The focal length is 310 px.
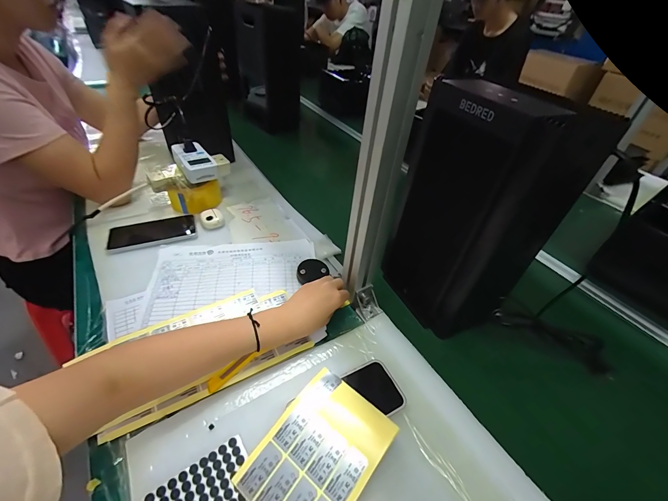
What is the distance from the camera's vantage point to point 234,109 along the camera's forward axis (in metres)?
1.113

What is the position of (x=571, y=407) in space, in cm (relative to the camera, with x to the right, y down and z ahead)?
(40.8, 27.0, 52.8)

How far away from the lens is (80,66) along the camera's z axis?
1928 mm

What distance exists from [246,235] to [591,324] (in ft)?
1.997

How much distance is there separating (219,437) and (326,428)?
0.433 feet

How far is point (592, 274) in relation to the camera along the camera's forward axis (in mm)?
645

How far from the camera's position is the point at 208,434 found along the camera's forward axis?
0.376 m

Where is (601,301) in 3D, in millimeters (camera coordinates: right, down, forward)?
(496, 95, 569)

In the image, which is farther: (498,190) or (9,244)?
(9,244)

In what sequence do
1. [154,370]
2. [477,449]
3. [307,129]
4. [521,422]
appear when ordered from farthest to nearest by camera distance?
[307,129] → [521,422] → [477,449] → [154,370]

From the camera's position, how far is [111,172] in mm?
715

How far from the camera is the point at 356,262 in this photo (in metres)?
0.484

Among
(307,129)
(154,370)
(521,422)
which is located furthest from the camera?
(307,129)

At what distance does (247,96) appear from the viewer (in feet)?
3.955

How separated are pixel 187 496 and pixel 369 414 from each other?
217 mm

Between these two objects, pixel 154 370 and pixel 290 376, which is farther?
pixel 290 376

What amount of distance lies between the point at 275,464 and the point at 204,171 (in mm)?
528

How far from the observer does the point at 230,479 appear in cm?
34.4

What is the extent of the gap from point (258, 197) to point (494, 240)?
1.777ft

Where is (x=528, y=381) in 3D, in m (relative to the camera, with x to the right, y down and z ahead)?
(0.364, 0.245, 0.574)

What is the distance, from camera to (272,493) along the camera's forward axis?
33.3cm

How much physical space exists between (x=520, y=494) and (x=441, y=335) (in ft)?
0.714
